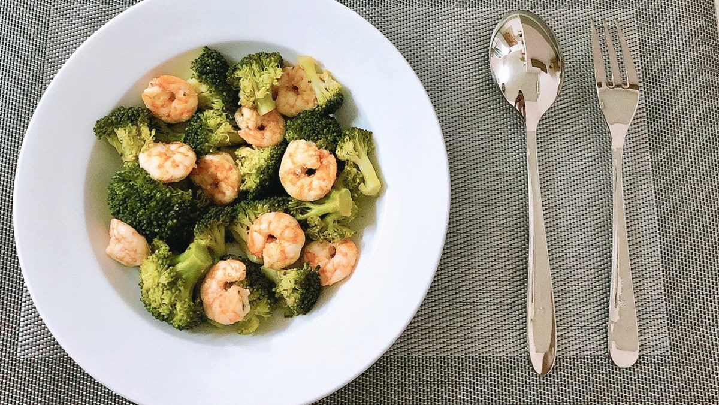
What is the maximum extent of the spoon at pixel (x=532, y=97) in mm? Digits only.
207
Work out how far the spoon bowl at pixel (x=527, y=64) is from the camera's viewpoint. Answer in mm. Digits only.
486
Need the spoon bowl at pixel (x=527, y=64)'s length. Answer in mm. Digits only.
68
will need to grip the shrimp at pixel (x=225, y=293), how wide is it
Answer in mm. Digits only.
25
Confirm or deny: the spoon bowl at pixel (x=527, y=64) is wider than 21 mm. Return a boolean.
True
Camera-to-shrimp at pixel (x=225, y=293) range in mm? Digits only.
425
